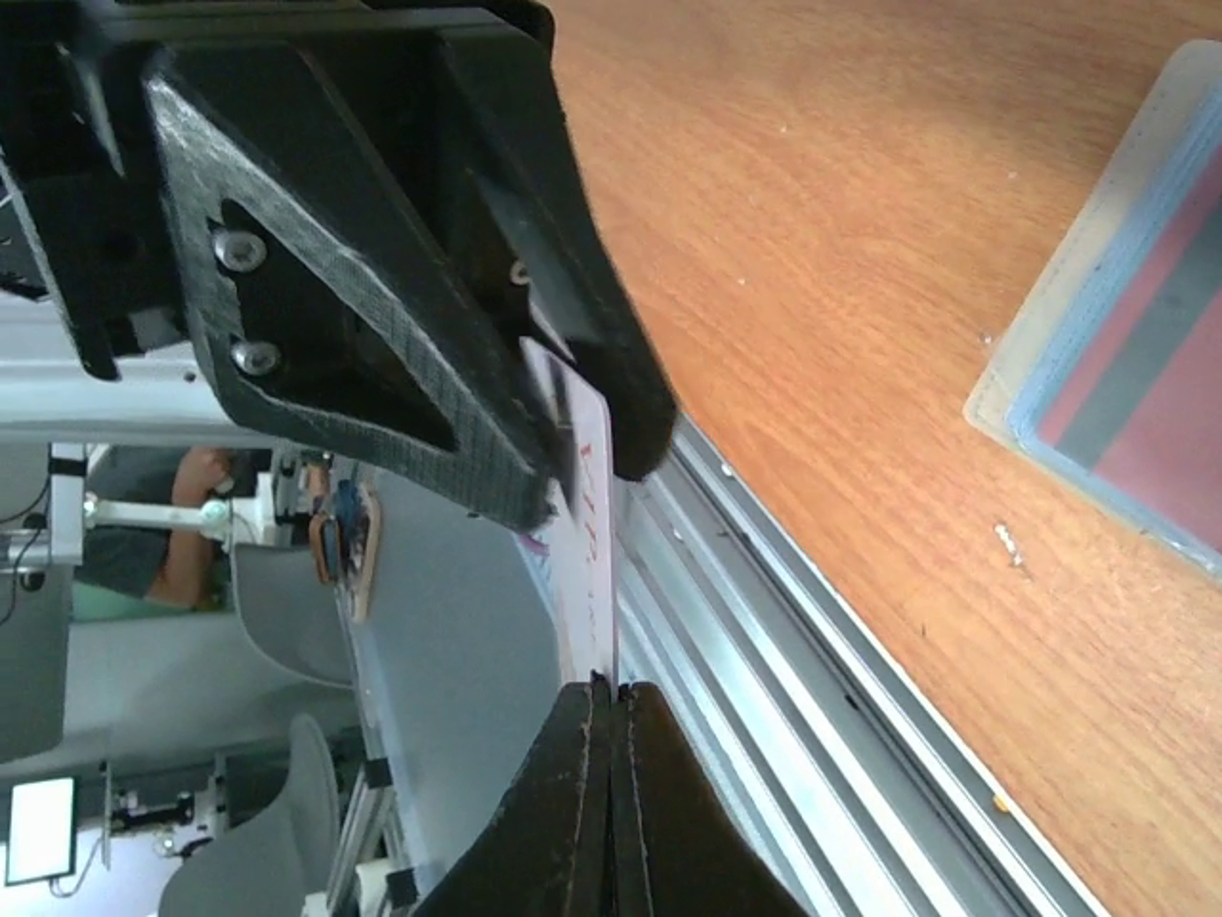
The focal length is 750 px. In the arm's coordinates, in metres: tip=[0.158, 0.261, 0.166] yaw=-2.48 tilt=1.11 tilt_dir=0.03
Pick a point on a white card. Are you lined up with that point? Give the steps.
White card: pixel (569, 553)
Where the gripper would land, going straight down: (1183, 635)
Error right in the image ≈ -0.011 m
Error up in the image ≈ 0.021 m
Image right, in the arm's axes = (cos(yaw), sin(yaw)) = (cos(-2.48), sin(-2.48)) = (-0.789, -0.614)
Image up, in the arm's axes = (-sin(yaw), cos(yaw)) = (0.614, -0.789)
Move = error right × image right + error up × image up = -0.011 × (-0.789, -0.614) + 0.021 × (0.614, -0.789) = (0.022, -0.010) m
Goal = tip + move = (0.158, 0.261) + (0.022, -0.010) = (0.180, 0.251) m
Length of the move = √(0.022² + (-0.010)²) = 0.024 m
Lined up (within 0.02 m)? 0.024 ≥ 0.02, so no
